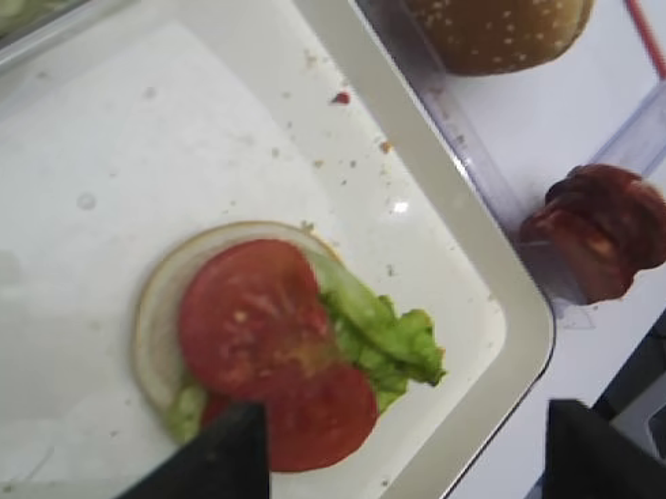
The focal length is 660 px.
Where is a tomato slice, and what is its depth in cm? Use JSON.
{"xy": [256, 332], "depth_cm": 22.8}
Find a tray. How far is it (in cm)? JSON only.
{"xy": [180, 118], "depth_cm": 24.8}
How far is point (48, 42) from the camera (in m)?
0.223
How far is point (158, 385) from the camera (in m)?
0.232
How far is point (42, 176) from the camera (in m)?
0.224
